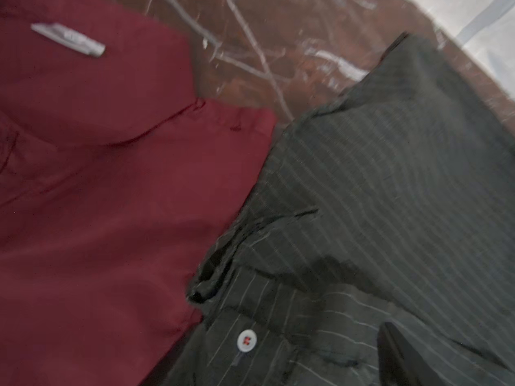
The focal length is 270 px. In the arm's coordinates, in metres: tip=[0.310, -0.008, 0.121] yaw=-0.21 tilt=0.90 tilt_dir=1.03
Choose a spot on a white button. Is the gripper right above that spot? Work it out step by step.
White button: at (246, 340)
Where the gripper would land: (238, 324)
Offset right in the image: about 0.006 m
Offset up in the image: about -0.009 m
Image right, in the arm's axes = (cos(yaw), sin(yaw)) = (cos(-0.21), sin(-0.21)) = (0.978, -0.208)
Image up, in the arm's axes = (-sin(yaw), cos(yaw)) = (0.208, 0.978)
Move = offset right * image right + offset up * image up = 0.006 * (0.978, -0.208) + (-0.009) * (0.208, 0.978) = (0.004, -0.010) m
Target = tip + move = (0.310, -0.008) + (0.004, -0.010) = (0.314, -0.018) m
Length of the move = sqrt(0.004^2 + (-0.010)^2) = 0.011 m
Lined up (within 0.02 m)? 0.011 < 0.02, so yes
